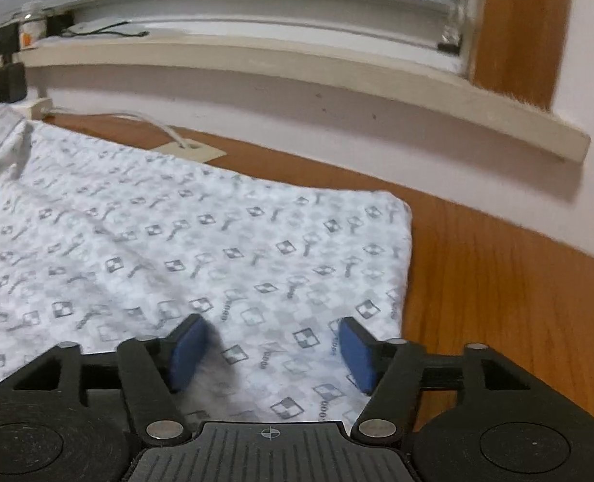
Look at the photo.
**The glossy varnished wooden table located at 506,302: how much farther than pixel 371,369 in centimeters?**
11.0 cm

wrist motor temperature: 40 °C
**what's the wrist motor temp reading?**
The wrist motor is reading 40 °C.

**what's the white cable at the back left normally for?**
carrying power or data

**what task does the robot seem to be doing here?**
It looks like it's handling the patterned cloth on the table, maybe to fold or spread it.

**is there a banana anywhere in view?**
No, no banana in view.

